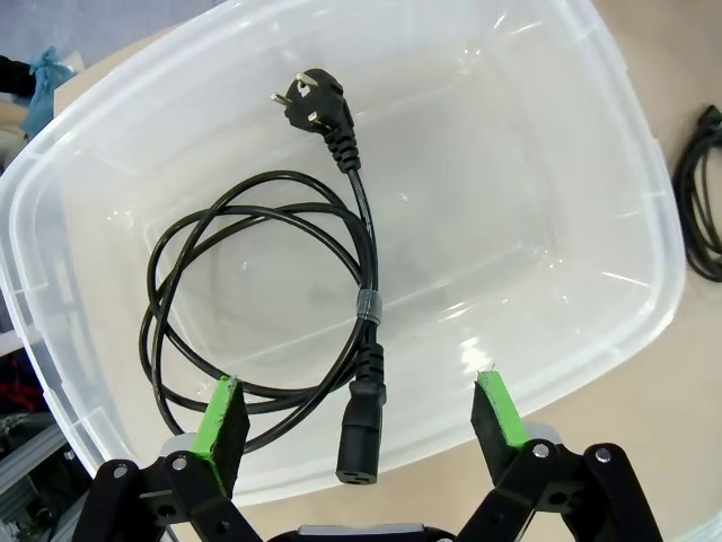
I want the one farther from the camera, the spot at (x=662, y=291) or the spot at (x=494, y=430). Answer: Farther: the spot at (x=662, y=291)
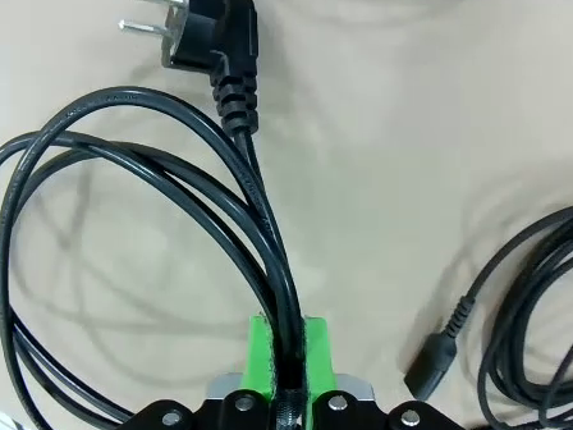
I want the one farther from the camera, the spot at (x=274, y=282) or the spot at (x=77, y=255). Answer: Farther: the spot at (x=77, y=255)
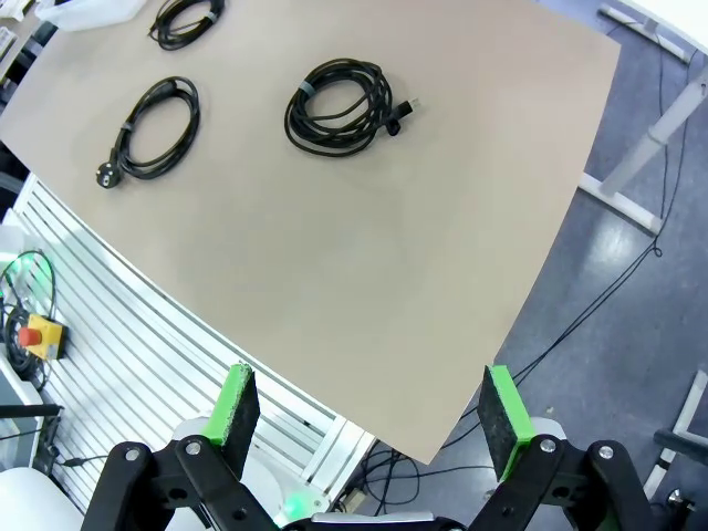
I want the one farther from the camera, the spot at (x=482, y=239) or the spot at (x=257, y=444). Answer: Farther: the spot at (x=257, y=444)
